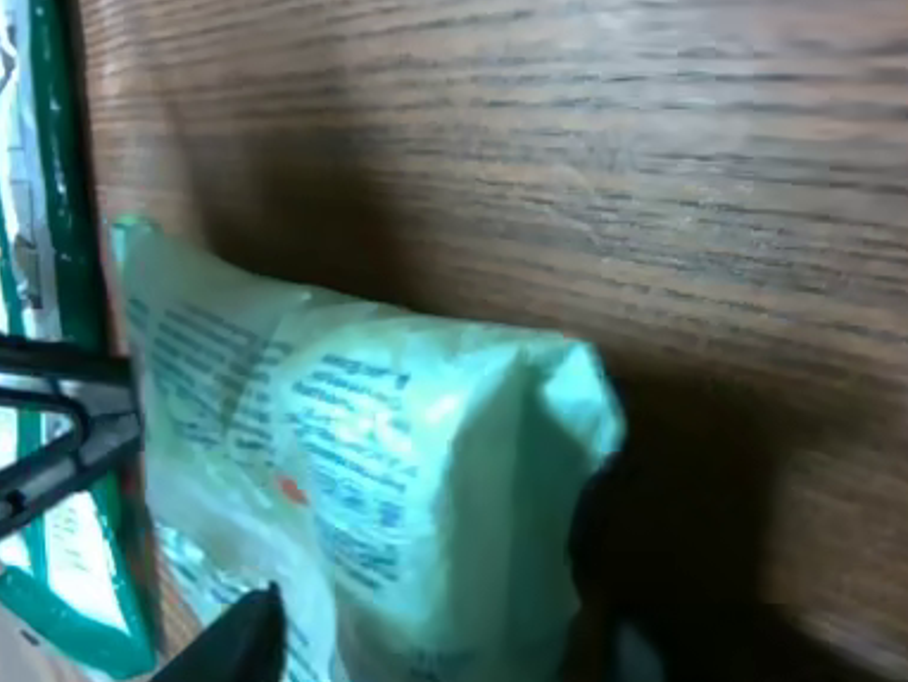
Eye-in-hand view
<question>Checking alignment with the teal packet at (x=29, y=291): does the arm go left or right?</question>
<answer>left</answer>
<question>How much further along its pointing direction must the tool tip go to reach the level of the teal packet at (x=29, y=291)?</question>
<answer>around 14.4 cm</answer>
